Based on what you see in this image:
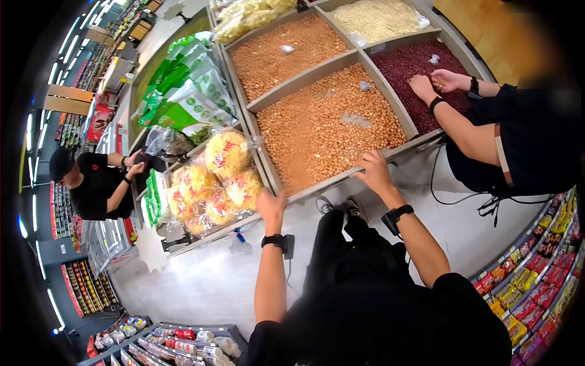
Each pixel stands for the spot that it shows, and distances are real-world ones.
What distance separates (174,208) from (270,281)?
20.18 inches

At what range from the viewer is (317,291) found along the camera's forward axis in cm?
38.4

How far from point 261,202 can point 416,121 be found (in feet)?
2.00

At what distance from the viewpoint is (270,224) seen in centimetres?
50.9

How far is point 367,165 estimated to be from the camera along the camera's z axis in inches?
19.72

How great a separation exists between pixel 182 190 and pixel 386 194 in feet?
2.28

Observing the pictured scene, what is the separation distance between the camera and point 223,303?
1864 mm

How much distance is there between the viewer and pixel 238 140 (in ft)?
1.78

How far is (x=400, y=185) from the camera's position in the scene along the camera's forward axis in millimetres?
1327

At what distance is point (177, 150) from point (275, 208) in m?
0.55

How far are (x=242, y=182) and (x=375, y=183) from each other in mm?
418

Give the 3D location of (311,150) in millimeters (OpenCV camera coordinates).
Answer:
(19, -143, 654)

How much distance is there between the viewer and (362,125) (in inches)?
24.96

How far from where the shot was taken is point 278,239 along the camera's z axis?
1.535 ft

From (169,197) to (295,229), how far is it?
1050 millimetres

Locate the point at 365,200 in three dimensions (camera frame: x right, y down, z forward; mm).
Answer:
(493, 77, 1516)

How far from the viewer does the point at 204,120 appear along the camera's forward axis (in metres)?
0.55

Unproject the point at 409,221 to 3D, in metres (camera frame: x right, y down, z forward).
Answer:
(0.250, 0.072, 0.404)

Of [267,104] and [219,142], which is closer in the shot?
[219,142]
